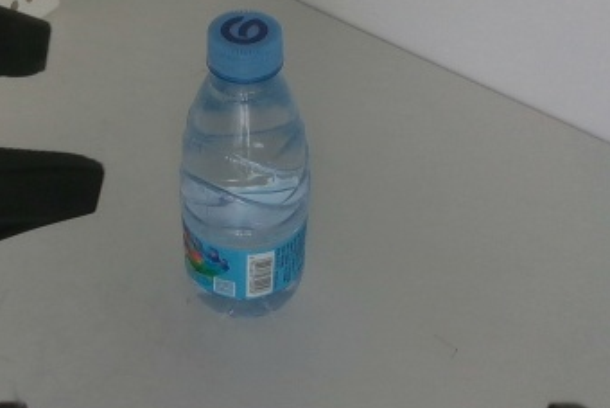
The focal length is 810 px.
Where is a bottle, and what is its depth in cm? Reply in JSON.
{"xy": [244, 178], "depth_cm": 36.3}
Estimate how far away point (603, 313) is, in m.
0.445
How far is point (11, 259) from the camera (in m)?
0.466
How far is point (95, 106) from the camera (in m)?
0.565
